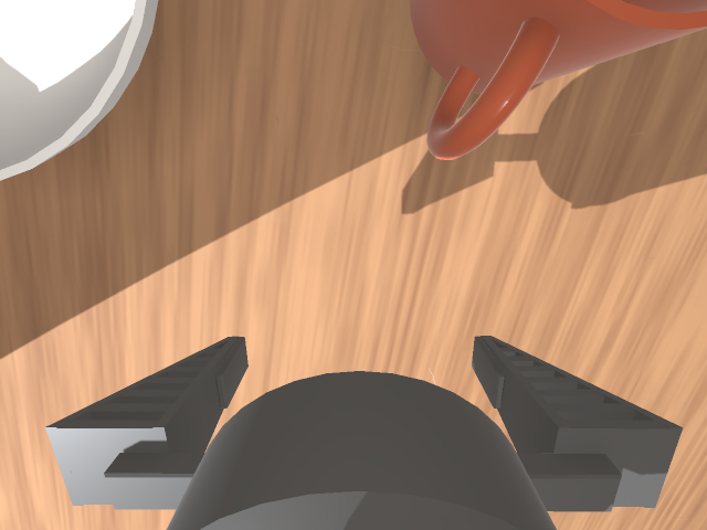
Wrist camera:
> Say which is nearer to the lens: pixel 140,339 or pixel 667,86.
pixel 667,86
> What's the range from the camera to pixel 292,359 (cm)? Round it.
21
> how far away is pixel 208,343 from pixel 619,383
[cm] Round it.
26
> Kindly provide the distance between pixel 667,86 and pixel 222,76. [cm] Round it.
21
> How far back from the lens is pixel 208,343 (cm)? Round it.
21
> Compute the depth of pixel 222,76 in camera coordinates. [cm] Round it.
16
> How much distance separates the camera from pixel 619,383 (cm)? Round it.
23
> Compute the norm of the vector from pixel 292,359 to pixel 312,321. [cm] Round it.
3
